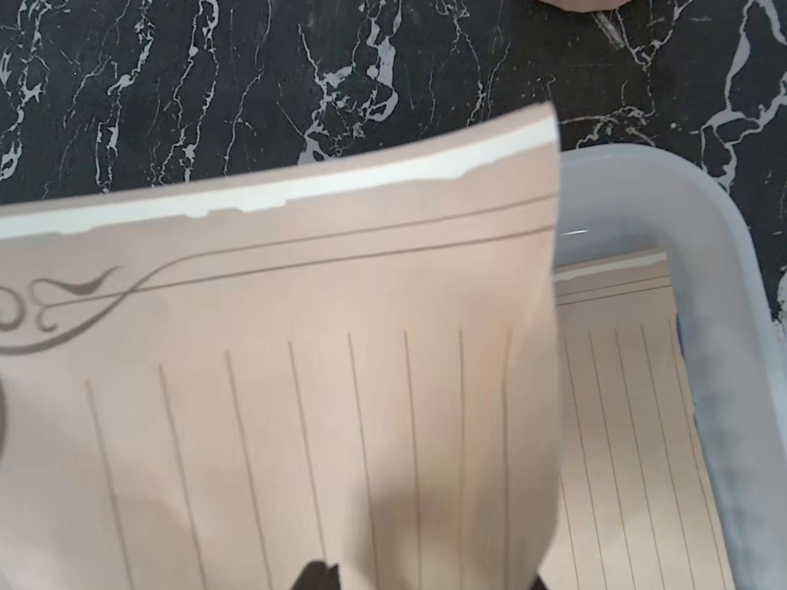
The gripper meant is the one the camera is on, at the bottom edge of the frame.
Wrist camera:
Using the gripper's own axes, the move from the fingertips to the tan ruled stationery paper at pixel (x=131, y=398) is 5.9 centimetres to the left, 2.3 centimetres up and 2.2 centimetres forward.
